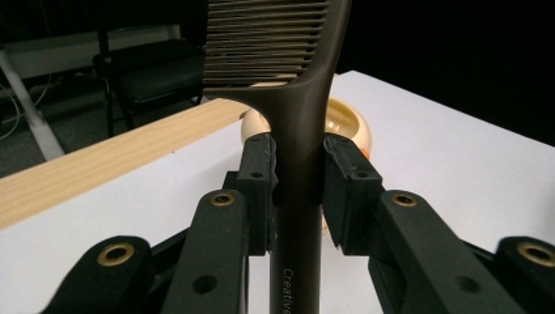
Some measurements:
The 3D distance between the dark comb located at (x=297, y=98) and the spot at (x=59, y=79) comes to 2015 mm.
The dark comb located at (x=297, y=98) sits 92 mm from the camera.
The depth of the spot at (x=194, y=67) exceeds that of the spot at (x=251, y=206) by 956 mm.
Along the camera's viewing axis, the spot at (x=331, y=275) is 226 mm out.
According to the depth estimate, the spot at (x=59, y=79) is 1610 mm from the camera.
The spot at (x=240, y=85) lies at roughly 97 mm from the camera.
